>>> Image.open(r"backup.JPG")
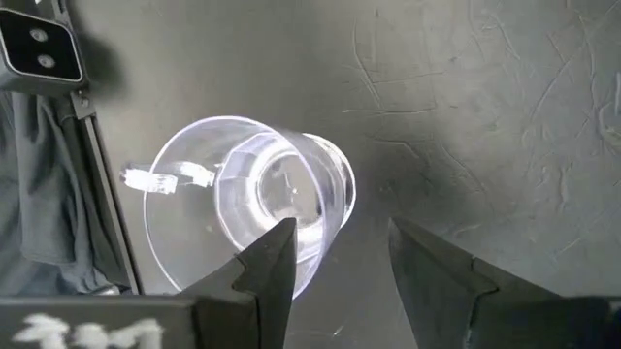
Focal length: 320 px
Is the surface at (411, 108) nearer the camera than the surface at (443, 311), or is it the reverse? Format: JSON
{"answer": "surface at (443, 311)"}

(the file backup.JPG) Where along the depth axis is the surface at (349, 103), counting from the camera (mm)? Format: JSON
{"answer_mm": 180}

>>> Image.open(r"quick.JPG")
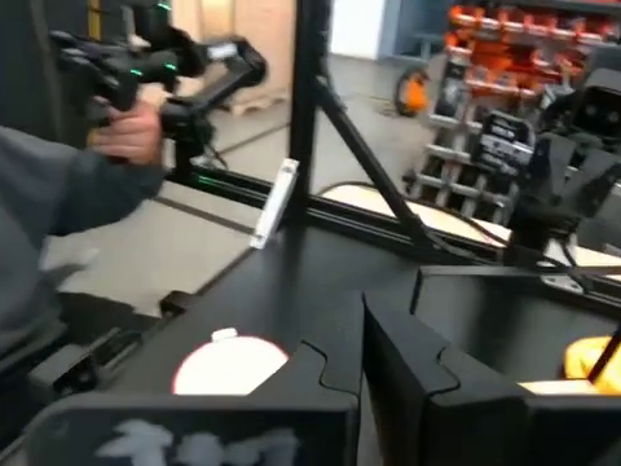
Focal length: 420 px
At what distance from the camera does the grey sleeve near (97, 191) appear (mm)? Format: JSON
{"answer_mm": 696}

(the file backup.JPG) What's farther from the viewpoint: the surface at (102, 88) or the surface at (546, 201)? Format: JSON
{"answer": "surface at (102, 88)"}

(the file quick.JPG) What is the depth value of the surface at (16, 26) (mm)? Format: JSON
{"answer_mm": 2036}

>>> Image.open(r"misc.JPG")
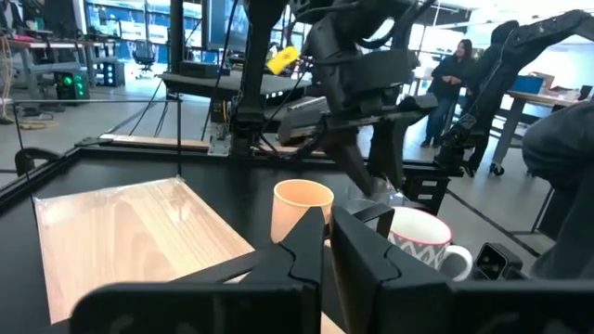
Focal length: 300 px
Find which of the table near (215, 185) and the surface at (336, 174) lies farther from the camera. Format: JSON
{"answer": "surface at (336, 174)"}

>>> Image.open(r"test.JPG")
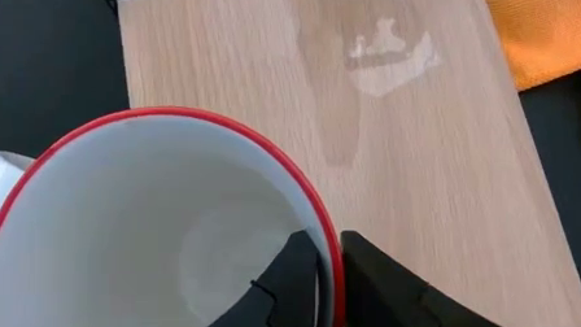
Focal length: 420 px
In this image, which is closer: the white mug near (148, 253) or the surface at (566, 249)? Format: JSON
{"answer": "white mug near (148, 253)"}

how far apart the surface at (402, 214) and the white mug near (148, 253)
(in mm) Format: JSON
{"answer_mm": 122}

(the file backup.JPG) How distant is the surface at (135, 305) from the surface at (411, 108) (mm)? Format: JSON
{"answer_mm": 163}

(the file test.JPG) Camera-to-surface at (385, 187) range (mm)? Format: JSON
{"answer_mm": 205}

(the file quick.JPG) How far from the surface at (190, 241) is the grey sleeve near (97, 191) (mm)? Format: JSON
{"answer_mm": 1387}

